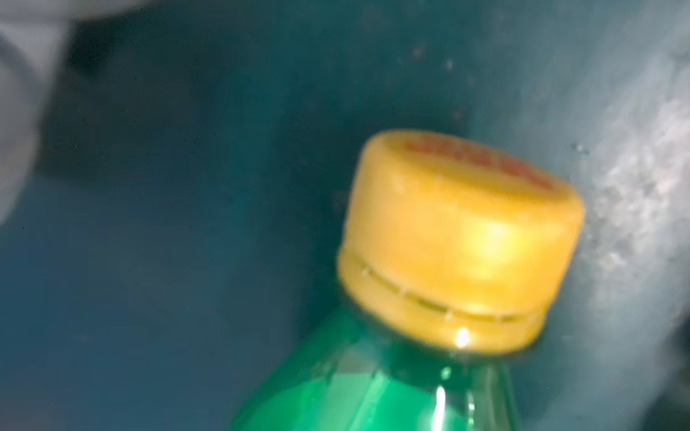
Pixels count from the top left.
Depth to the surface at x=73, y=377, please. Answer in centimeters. Close to 13.5 centimeters.
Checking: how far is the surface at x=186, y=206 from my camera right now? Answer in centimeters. Estimated at 10.4 centimeters.
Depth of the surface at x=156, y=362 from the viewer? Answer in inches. Somewhere near 4.9 inches.
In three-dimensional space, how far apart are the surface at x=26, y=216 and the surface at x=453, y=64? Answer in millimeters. Straight line: 109 millimeters.
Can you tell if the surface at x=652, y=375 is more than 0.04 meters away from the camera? yep
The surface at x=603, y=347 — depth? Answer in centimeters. Estimated at 9.2 centimeters.
